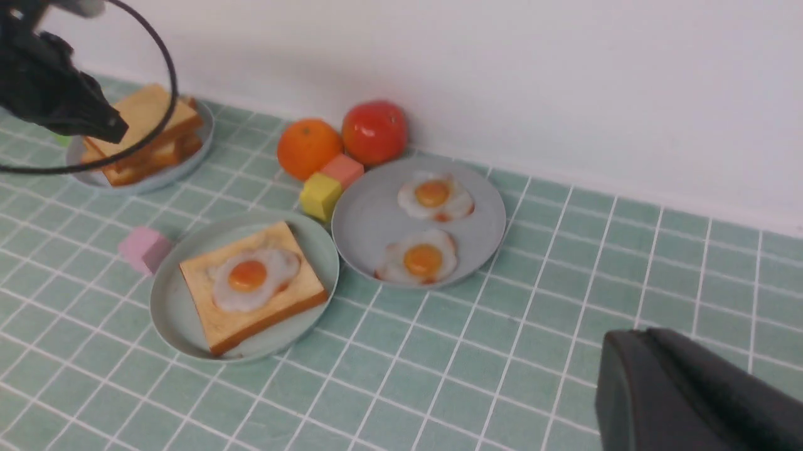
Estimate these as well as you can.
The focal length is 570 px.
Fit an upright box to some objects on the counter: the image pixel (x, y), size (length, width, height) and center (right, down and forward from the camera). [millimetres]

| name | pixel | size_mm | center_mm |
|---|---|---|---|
| gray plate | [174, 316] | [182, 177, 17] | [-159, 56, 593] |
| pink cube | [144, 248] | [39, 37, 36] | [-271, 30, 618] |
| yellow cube | [320, 193] | [39, 38, 36] | [-89, -28, 649] |
| gray plate | [367, 218] | [184, 165, 15] | [21, -10, 633] |

